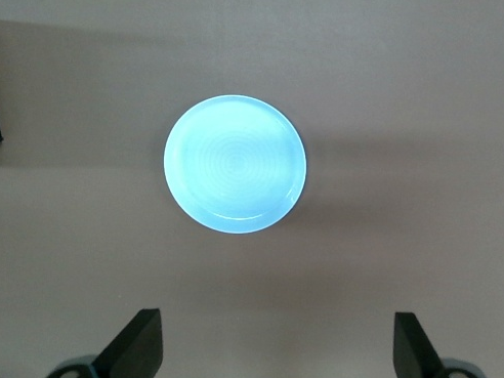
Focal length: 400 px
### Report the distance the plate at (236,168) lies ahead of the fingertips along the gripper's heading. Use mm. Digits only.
377

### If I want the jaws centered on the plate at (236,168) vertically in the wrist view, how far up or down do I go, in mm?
29 up

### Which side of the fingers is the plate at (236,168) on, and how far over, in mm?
82 left

